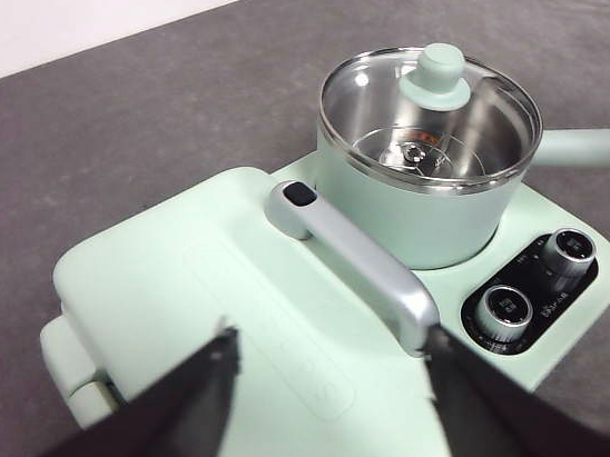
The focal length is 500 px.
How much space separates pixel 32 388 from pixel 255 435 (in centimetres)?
19.7

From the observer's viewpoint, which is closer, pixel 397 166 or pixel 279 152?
pixel 397 166

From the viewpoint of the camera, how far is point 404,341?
0.288 m

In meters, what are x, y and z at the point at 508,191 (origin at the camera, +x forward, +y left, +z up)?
(0.331, -0.136, 0.025)

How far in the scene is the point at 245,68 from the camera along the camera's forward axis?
640 millimetres

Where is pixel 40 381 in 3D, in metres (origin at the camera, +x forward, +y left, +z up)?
(0.372, 0.187, -0.109)

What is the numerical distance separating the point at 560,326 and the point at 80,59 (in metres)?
0.611

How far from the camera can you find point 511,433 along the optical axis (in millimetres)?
75

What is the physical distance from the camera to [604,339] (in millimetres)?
399

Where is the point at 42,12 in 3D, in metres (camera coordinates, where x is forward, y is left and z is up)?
(0.597, 0.300, 0.248)

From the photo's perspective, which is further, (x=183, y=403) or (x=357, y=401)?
(x=357, y=401)

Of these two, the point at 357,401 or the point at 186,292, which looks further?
the point at 186,292

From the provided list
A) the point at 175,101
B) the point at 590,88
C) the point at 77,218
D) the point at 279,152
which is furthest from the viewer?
the point at 590,88

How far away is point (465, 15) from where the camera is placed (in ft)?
2.468

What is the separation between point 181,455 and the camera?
0.090 metres

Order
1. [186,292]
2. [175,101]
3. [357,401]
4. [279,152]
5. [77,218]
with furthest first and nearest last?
1. [175,101]
2. [279,152]
3. [77,218]
4. [186,292]
5. [357,401]

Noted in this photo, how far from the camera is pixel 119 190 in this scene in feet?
1.629

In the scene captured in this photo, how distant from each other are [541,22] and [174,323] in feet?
2.351

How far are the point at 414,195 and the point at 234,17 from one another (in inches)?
20.66

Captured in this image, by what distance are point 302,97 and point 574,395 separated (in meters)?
0.420

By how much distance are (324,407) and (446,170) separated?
0.635ft

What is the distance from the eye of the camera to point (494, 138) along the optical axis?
38.0cm

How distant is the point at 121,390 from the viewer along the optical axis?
0.938 feet
